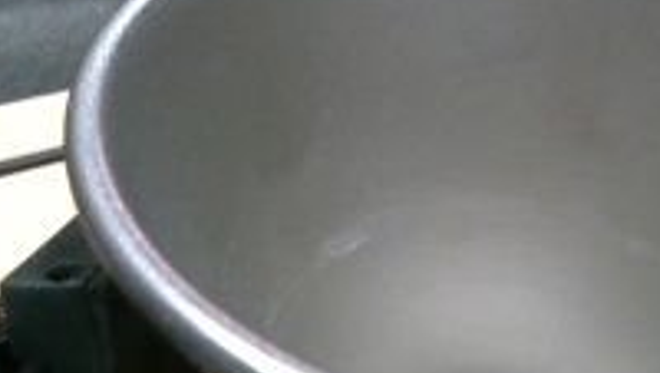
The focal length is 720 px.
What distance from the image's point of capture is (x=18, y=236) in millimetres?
307

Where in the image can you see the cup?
(575, 219)

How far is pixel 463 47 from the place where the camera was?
0.094 metres

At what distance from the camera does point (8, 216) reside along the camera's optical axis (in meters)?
0.314

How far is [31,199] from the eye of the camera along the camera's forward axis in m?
0.320

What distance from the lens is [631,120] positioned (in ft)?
0.307

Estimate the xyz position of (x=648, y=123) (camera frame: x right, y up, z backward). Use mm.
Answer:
(44, 8, -92)

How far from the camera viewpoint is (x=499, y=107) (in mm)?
99

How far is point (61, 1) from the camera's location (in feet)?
4.887

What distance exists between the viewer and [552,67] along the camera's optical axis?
9.4 centimetres

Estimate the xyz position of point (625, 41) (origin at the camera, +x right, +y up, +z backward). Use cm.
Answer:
(3.9, 1.9, -8.9)
